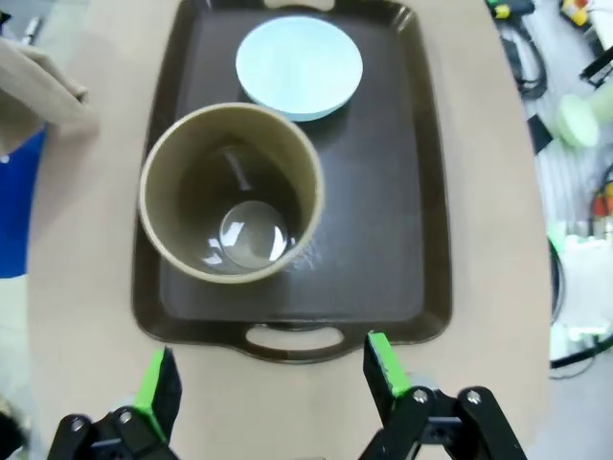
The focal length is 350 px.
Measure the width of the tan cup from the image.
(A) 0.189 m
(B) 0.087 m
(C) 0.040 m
(B)
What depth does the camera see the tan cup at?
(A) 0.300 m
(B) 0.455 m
(A)
